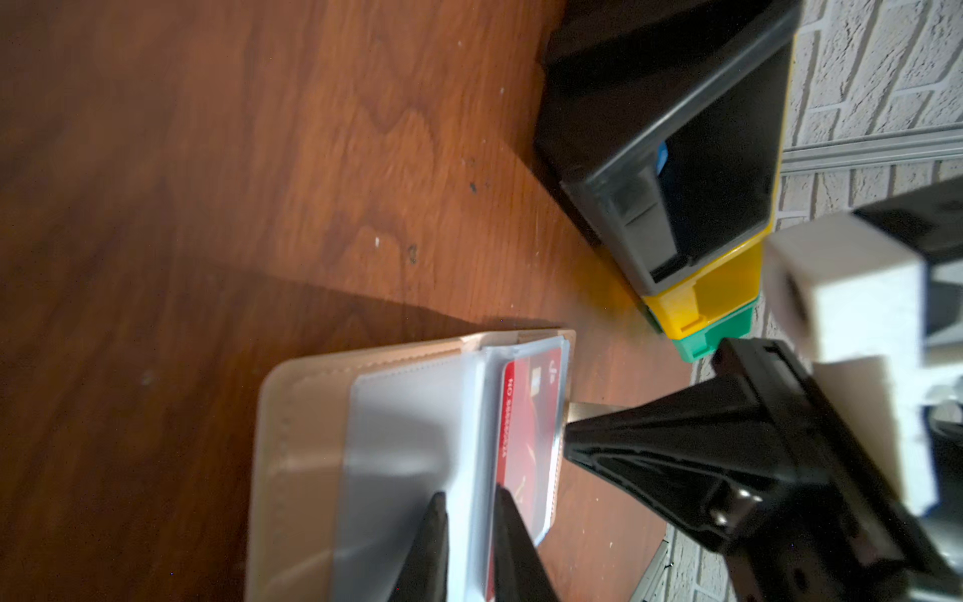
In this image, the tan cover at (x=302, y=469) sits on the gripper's left.
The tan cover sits 0.070m from the camera.
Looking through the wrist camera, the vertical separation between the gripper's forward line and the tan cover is 0.029m up.
